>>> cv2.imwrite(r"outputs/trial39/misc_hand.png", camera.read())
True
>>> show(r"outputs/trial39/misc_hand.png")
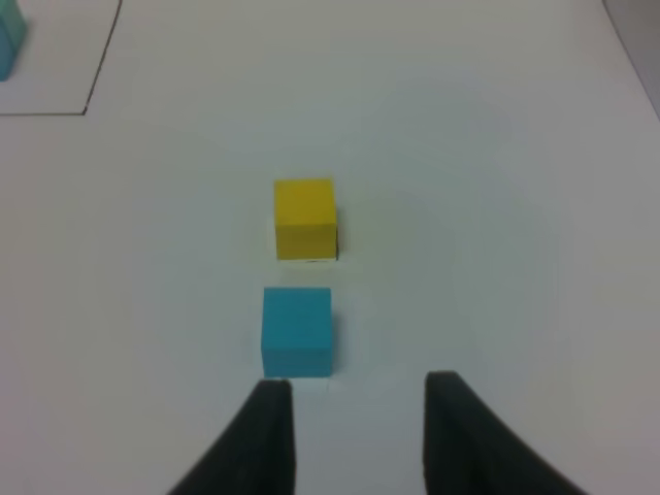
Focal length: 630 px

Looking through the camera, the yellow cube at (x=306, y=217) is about forty-one centimetres away.
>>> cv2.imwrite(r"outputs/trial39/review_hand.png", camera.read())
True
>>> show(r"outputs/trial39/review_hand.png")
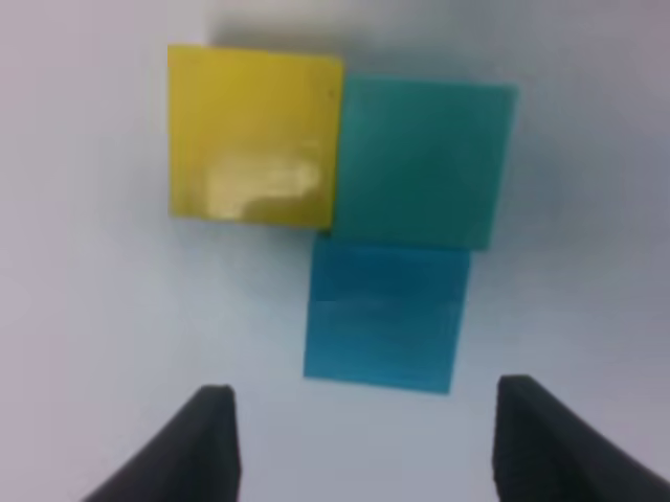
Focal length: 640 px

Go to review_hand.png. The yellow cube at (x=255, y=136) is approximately four centimetres in width.
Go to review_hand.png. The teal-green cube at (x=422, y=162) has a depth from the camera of fifteen centimetres.
